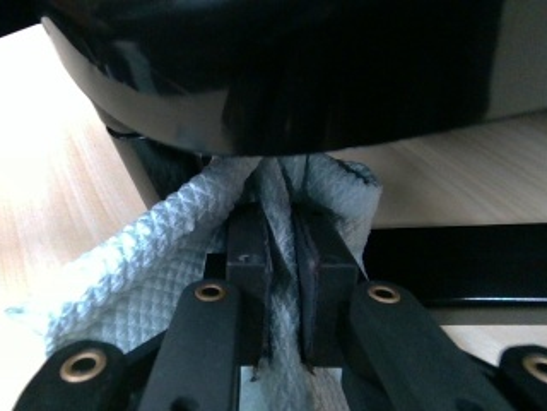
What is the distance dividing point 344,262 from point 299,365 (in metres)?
0.025

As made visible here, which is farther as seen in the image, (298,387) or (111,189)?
(111,189)

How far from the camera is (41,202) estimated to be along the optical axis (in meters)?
0.163

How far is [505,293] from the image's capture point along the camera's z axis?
0.122 metres

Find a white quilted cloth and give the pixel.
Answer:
(135,276)

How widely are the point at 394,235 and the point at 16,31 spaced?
340 millimetres

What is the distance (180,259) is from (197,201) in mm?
14

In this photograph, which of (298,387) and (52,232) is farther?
(52,232)

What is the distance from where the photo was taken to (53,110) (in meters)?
0.210

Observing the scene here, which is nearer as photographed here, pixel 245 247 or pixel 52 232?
pixel 245 247

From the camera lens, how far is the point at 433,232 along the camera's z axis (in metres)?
0.139

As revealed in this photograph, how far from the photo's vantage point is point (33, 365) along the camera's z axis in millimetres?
117

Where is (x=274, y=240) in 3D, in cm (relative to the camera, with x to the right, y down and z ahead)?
(0.0, 0.9, 9.1)

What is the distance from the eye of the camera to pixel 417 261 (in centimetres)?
13.2

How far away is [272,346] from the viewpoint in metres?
0.079

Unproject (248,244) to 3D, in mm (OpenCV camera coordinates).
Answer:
(-5, 8, 80)

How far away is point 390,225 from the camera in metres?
0.144

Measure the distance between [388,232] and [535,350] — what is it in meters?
0.082
